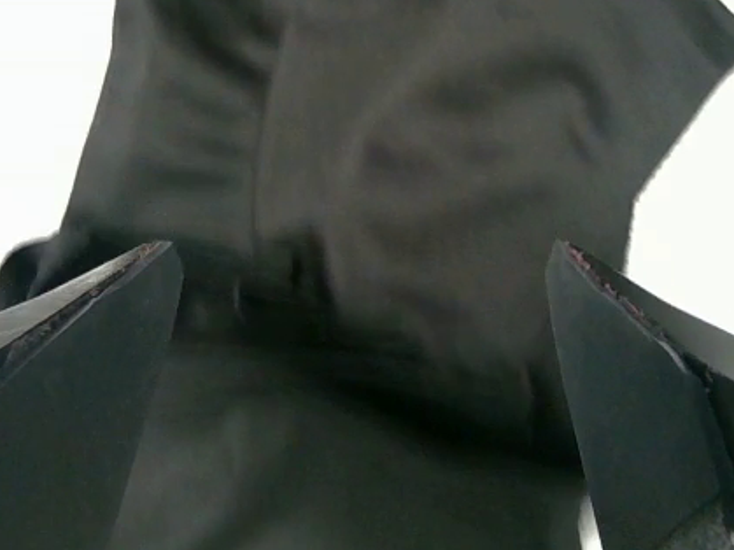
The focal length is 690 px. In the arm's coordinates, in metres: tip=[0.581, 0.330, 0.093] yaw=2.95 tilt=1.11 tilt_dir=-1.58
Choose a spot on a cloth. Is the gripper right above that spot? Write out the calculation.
Cloth: pixel (419, 37)
Spot straight below the gripper: (446, 275)
Error right in the image ~ -0.008 m
Error up in the image ~ 0.077 m
Image right, in the arm's axes = (cos(yaw), sin(yaw)) = (cos(2.95), sin(2.95)) = (-0.982, 0.190)
Image up, in the arm's axes = (-sin(yaw), cos(yaw)) = (-0.190, -0.982)
Move = error right * image right + error up * image up = -0.008 * (-0.982, 0.190) + 0.077 * (-0.190, -0.982) = (-0.007, -0.077) m
Goal = tip + move = (0.581, 0.330) + (-0.007, -0.077) = (0.574, 0.253) m
Length of the move = sqrt((-0.007)**2 + (-0.077)**2) = 0.077 m
Lined up (within 0.02 m)? 0.077 >= 0.02, so no
